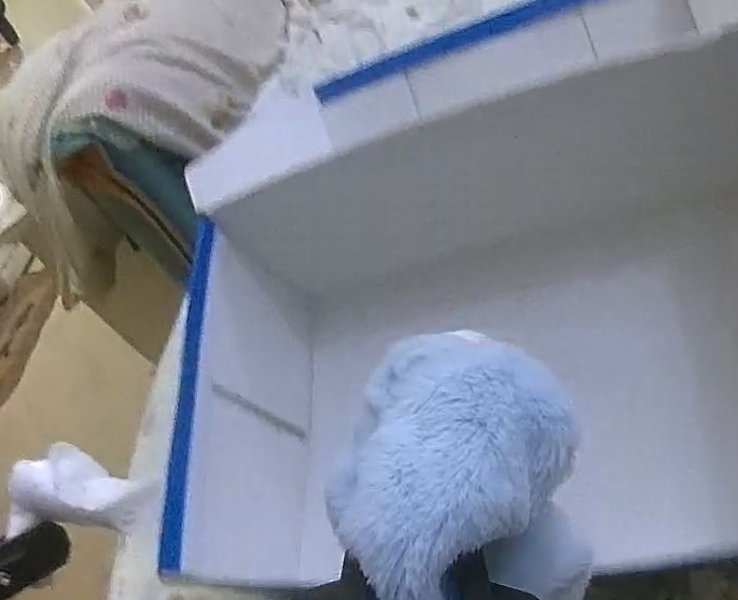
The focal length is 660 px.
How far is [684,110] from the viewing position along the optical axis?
316mm

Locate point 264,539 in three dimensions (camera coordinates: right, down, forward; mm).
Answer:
(-64, 142, 377)

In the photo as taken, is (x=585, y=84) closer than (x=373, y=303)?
Yes

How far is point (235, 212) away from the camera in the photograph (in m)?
0.413

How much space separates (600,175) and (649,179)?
0.100ft

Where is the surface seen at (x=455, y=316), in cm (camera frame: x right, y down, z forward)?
(5.6, 1.0, 42.7)

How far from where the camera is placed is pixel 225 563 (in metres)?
0.342

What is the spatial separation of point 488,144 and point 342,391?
19.5cm

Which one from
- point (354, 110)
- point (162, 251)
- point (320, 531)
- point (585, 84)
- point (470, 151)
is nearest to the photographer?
point (585, 84)

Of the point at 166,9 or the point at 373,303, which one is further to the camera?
the point at 166,9

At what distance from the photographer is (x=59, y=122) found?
66.3cm

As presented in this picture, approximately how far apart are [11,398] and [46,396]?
29.9 centimetres

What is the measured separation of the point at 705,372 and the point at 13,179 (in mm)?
996

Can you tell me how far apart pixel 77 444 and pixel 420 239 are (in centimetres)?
147.6

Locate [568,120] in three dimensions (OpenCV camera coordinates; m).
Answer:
(0.104, -0.098, 0.334)

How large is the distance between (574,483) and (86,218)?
68.0 centimetres

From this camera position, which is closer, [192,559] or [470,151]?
[192,559]

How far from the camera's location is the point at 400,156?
0.369m

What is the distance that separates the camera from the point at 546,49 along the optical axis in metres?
0.516

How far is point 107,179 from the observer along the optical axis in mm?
684

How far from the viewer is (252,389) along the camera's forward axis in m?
0.408

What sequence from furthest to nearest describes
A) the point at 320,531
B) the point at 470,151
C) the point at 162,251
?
the point at 162,251
the point at 320,531
the point at 470,151

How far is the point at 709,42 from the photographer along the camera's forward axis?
277 millimetres
